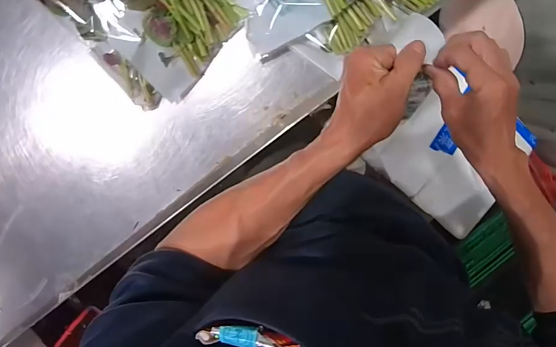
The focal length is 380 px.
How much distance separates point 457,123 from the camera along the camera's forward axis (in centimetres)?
30.1

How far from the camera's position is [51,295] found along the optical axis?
1.949ft

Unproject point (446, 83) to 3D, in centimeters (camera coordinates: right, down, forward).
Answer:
(15.3, -7.9, 30.9)

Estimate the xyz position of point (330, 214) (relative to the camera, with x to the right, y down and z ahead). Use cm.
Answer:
(5.6, 4.4, 39.7)

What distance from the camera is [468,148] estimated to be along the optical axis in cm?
30.1

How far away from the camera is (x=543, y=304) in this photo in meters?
0.292

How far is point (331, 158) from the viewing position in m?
0.312

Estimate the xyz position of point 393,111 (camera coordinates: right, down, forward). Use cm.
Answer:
(9.6, -5.0, 29.8)

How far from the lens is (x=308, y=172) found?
0.316 meters

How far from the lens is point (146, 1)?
43.2 centimetres

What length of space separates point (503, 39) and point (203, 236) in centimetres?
95.9

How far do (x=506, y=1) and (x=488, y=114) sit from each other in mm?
816

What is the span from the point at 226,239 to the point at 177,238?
0.049 metres

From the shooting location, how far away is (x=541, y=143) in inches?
50.16

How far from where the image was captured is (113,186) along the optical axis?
21.47 inches
